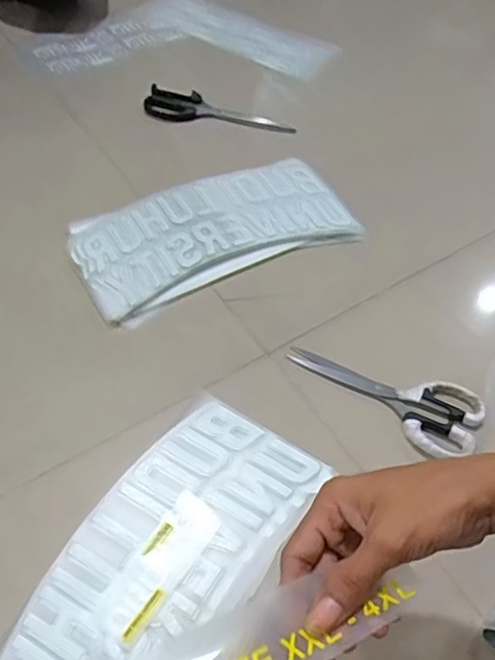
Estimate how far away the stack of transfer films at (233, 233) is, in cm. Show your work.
Opposite edges: (84, 284), (330, 189)
Actual size parallel to the image plane ≈ 29.8 cm
Size in the image = √((330 − 84)² + (284 − 189)²) = 264 px
Focal length ≈ 570 px
Depth = focal length × actual size / size in the image = 570 × 29.8 / 264 = 64.3 cm
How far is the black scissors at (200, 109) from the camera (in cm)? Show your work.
Opposite edges: (143, 104), (295, 129)
Actual size parallel to the image plane ≈ 20.4 cm
Size in the image = √((295 − 143)² + (129 − 104)²) = 154 px
Depth = focal length × actual size / size in the image = 570 × 20.4 / 154 = 75.5 cm
